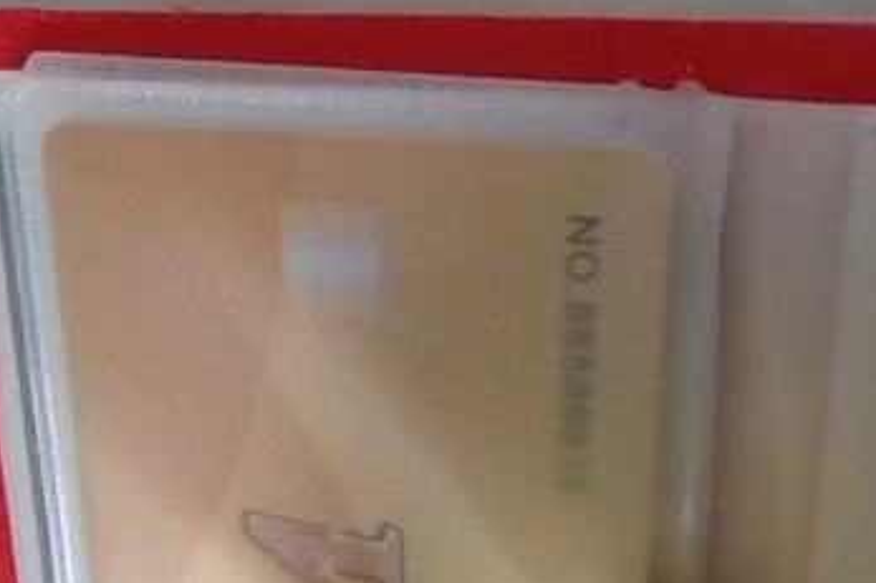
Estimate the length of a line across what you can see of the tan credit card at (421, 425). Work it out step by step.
True size ≈ 5.6 cm
Edge pixels: (69, 407), (654, 437)
Apparent size = sqrt((654 - 69)^2 + (437 - 407)^2) = 586 px
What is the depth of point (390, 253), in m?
0.083
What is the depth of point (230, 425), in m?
0.091
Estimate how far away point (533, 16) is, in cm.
8.8
